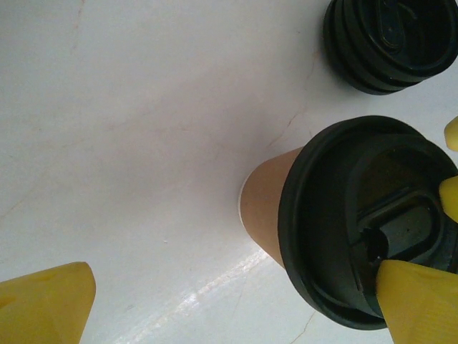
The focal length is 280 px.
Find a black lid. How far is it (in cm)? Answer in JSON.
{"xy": [360, 204], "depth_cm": 10.1}
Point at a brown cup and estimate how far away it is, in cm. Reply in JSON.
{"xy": [253, 193], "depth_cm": 16.5}
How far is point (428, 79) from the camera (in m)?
0.257
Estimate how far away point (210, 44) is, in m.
0.191
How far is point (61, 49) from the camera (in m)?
0.162
